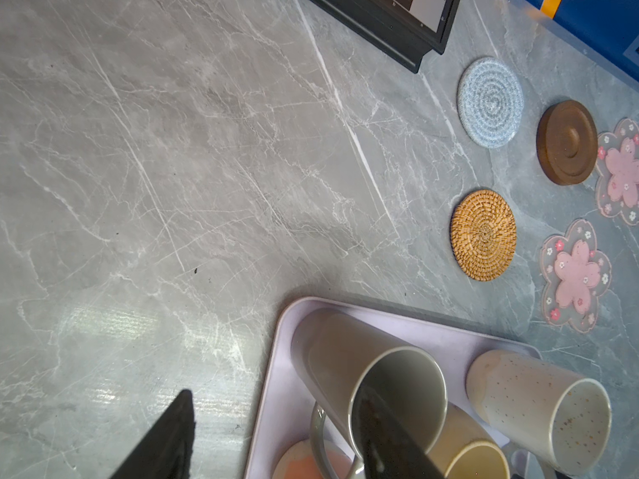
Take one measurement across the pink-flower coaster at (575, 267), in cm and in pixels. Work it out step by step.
Actual size ≈ 15.1 cm
Edges: (573, 222), (578, 331)
Size in the image = √((578 - 573)² + (331 - 222)²) = 109 px
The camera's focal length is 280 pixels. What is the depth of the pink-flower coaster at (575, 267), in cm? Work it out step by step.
Depth = focal length · actual size / size in the image = 280 · 15.1 / 109 = 38.8 cm
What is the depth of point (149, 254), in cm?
25.3
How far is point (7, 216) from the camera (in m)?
0.22
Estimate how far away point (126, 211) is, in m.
0.25
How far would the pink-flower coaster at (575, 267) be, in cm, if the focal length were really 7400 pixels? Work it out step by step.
Depth = focal length · actual size / size in the image = 7400 · 15.1 / 109 = 1025.1 cm
